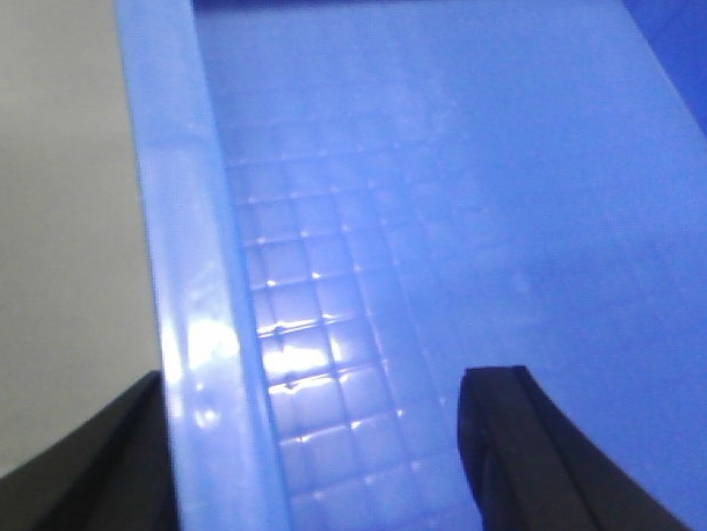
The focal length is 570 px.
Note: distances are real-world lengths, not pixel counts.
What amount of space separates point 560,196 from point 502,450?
242mm

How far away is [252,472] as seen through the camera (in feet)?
0.356

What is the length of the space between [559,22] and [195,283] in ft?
1.065

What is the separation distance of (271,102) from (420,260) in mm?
113

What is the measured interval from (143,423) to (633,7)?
0.403 m

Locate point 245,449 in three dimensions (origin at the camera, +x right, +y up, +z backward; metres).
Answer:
(-0.020, -0.034, -0.107)

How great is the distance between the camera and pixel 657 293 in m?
0.302

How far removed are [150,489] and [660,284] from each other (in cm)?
29.1

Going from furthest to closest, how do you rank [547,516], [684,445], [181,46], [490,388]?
[684,445]
[181,46]
[490,388]
[547,516]

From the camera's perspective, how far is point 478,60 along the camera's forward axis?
12.99 inches

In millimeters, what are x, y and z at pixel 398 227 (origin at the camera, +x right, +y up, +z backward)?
(22, 19, -284)

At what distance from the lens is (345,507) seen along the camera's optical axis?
0.797 ft

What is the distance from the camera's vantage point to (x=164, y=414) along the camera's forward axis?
102 millimetres

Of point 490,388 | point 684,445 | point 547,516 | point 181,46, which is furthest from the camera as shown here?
point 684,445

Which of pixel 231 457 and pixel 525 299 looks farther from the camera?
pixel 525 299

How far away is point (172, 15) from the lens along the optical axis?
0.154 meters

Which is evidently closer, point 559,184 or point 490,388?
point 490,388

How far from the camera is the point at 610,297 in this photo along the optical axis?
0.948 feet

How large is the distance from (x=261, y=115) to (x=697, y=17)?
261 millimetres

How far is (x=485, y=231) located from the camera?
29.0 centimetres

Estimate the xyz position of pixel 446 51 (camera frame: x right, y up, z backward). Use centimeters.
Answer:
(5.4, 12.4, -32.9)

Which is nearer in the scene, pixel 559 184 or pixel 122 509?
pixel 122 509

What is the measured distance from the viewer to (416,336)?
266 millimetres
